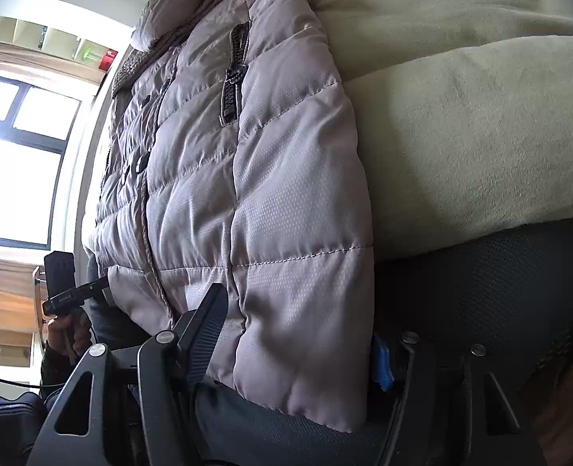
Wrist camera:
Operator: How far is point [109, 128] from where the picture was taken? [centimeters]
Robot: 38 cm
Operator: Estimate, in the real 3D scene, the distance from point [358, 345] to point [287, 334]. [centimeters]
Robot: 3 cm
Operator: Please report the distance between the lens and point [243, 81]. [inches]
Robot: 5 in
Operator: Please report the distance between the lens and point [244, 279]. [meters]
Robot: 0.12 m
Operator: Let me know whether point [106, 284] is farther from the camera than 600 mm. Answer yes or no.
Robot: no
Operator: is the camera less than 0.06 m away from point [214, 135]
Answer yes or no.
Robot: no
